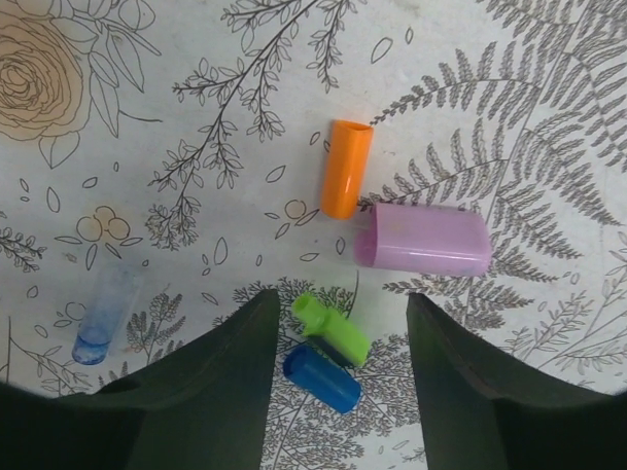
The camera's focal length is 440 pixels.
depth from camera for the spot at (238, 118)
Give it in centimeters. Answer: roughly 14.4 cm
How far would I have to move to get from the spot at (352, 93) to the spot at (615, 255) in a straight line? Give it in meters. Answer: roughly 0.120 m
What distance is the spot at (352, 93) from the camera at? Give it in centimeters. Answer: roughly 13.9 cm
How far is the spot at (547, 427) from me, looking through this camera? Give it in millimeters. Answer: roughly 44 mm
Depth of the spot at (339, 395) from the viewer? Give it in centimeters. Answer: roughly 17.5 cm
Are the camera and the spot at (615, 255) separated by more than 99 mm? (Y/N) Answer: Y
